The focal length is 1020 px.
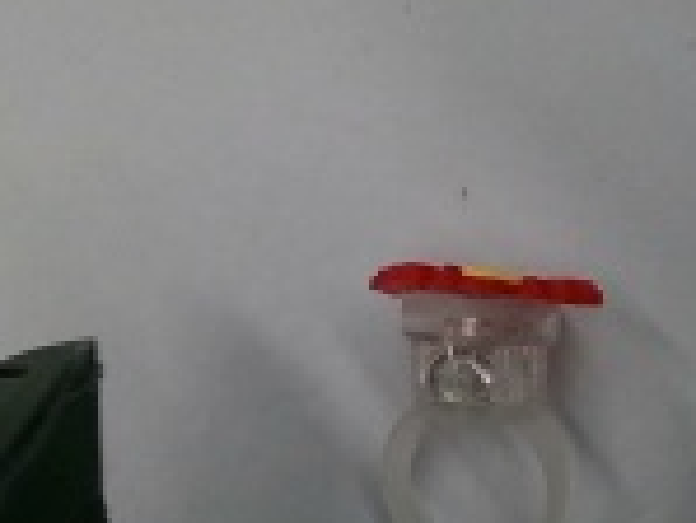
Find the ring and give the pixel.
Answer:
(483, 413)

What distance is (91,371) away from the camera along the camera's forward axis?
94 mm

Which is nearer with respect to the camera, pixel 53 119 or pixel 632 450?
pixel 632 450

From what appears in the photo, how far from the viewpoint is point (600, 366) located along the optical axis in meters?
0.114

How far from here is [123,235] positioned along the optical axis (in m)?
0.129

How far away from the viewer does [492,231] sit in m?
0.121

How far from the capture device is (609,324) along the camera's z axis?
11.5 cm

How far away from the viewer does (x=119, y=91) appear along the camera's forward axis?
13.5 cm

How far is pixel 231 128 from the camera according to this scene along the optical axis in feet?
0.427

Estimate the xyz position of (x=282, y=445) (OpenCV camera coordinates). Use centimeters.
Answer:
(-0.8, 2.2, 11.7)

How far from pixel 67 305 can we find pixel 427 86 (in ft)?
0.173

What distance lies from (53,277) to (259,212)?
28mm

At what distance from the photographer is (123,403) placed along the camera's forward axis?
0.401 ft

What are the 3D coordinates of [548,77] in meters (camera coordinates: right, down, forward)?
(0.024, -0.022, 0.125)

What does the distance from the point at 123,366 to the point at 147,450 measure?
0.011 m

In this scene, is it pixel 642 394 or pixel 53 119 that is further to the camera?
pixel 53 119
